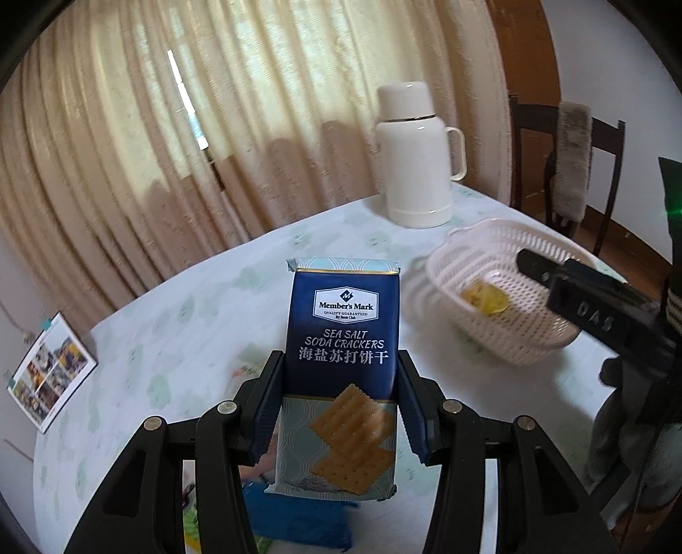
### If I'm looking through this camera, how far away is the spot at x=274, y=244?
Approximately 46.5 centimetres.

### Can you tell if the spot at x=521, y=183 is more than 130 centimetres away from the camera?
no

### I'm checking: the desk near x=204, y=323 further than 75 centimetres from the camera?
no

### Compute the depth of the spot at x=527, y=322 in camera coordinates.
Maybe 22.9 centimetres.

### does the spot at x=195, y=303 sit further than 60 centimetres away from the lens
no

